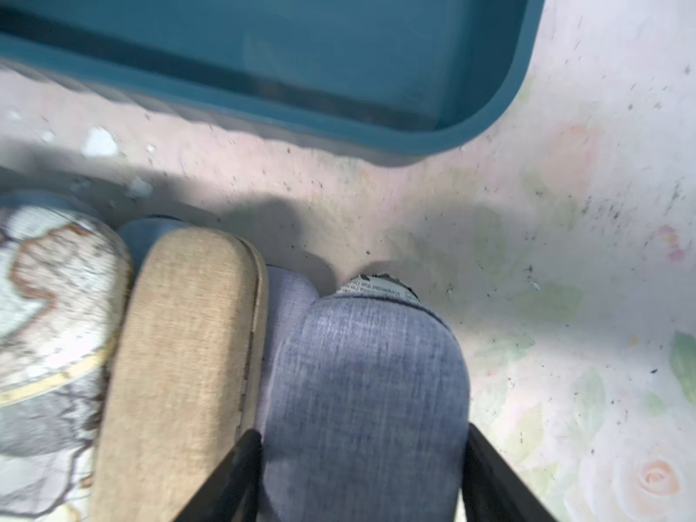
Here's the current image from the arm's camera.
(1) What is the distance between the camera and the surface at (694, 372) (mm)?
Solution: About 203 millimetres
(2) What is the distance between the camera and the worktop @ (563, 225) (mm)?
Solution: About 202 millimetres
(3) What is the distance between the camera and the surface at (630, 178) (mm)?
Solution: About 204 millimetres
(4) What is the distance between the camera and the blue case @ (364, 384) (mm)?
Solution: About 76 millimetres
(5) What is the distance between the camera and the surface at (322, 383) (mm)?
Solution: About 77 millimetres
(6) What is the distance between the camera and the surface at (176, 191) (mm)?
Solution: About 191 millimetres
